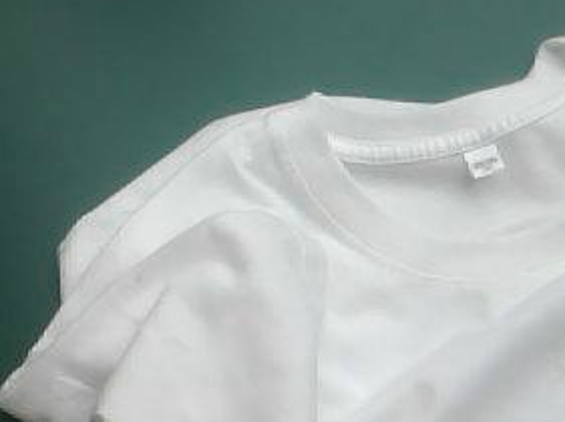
What's the camera depth reading for the sleeve near 198,352? (Unit: cm)
Answer: Its depth is about 38.7 cm.
What distance separates the spot at 397,290 from the camera? (Unit: cm)
Answer: It's 43.9 cm away.
What distance separates the spot at 238,89 from the camera? (Unit: cm)
Answer: It's roughly 49.2 cm from the lens.
In this picture, how far from the camera is the spot at 511,258? (Unit: cm)
Answer: 44.8 cm from the camera.
